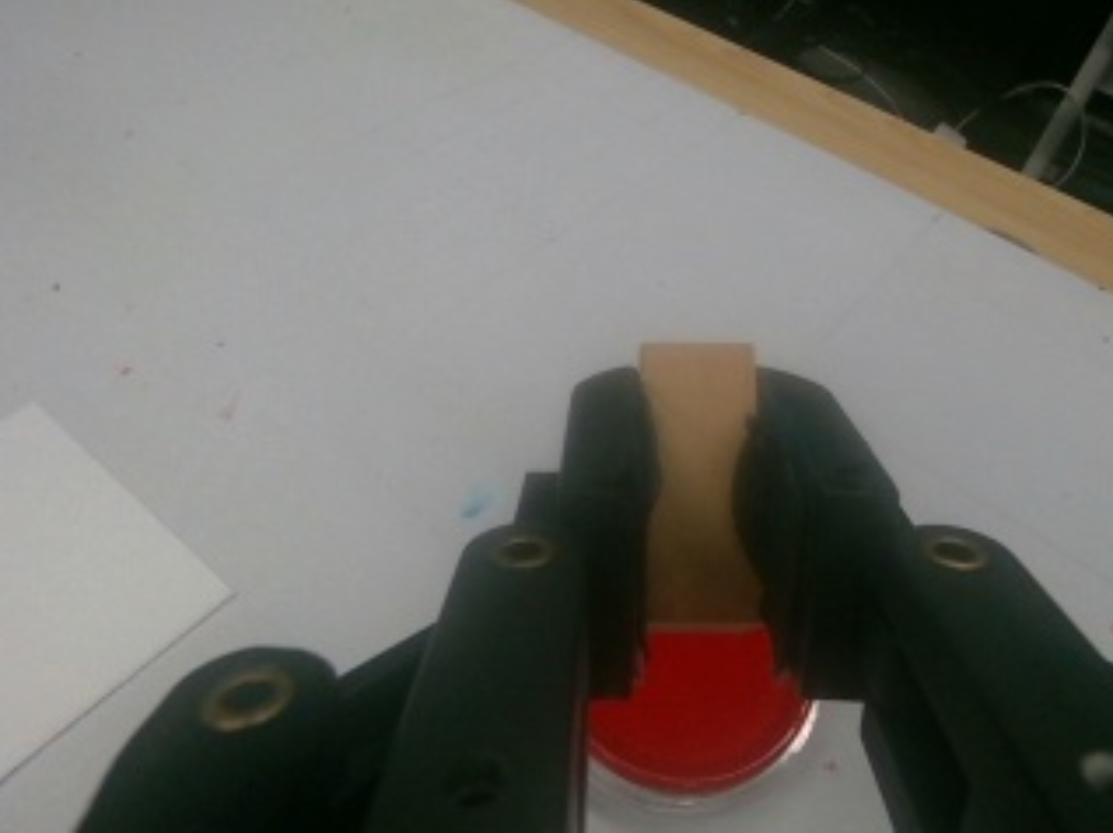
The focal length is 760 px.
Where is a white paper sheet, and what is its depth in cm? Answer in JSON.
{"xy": [47, 582], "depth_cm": 21.8}
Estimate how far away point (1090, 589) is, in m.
0.248
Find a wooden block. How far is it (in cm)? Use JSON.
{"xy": [698, 372], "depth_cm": 10.3}
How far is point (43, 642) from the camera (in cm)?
20.8
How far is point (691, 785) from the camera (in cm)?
18.5
